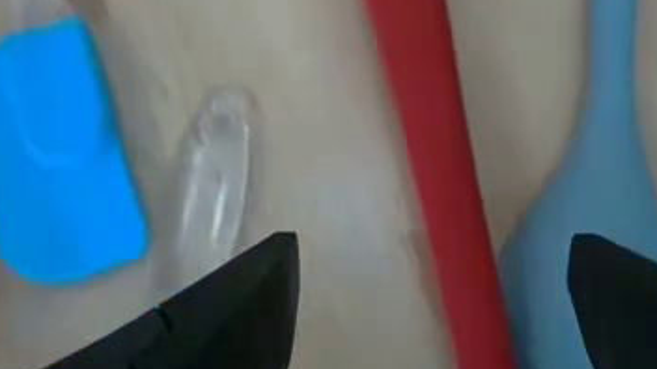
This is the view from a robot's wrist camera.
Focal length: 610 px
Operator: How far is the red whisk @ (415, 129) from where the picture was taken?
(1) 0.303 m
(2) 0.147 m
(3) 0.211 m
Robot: (2)
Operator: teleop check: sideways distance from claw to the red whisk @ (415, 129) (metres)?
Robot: 0.002 m to the left.
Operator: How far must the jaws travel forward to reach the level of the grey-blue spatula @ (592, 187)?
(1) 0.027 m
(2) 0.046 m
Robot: (2)
